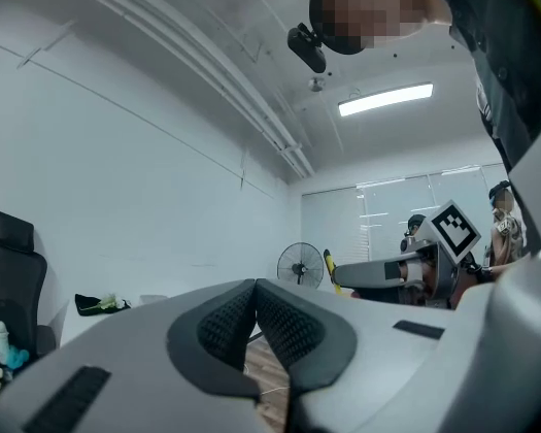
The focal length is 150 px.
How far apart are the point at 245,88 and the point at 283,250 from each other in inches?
96.27

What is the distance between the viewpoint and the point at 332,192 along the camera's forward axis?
105.57 inches

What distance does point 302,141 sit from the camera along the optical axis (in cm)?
267.6

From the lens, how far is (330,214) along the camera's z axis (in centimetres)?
262.5

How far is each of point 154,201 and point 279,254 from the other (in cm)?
205.9

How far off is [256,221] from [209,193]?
0.820 m

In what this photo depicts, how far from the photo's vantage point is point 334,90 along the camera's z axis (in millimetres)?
1879

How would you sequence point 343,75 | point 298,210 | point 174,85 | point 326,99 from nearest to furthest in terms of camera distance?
point 174,85 → point 343,75 → point 326,99 → point 298,210

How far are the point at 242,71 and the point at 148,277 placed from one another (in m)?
2.578

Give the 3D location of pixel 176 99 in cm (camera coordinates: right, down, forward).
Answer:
(-93.6, -119.3, 116.1)

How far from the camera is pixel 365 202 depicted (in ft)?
7.753

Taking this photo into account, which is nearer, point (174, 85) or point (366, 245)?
point (174, 85)

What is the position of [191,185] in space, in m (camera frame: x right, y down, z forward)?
(-0.738, -0.290, 1.316)

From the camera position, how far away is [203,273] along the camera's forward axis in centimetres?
134.8

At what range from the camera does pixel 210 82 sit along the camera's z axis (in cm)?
113.6

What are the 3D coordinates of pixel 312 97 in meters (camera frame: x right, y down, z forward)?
(0.735, -1.923, 2.115)

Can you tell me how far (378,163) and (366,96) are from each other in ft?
4.481

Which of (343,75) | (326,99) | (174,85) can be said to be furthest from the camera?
(326,99)

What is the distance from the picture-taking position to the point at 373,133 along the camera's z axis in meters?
2.463

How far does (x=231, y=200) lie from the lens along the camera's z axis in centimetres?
176.3

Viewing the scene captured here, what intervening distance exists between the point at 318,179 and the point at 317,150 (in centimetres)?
67.0

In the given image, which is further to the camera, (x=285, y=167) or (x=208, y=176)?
(x=285, y=167)

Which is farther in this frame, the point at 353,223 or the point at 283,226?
the point at 283,226
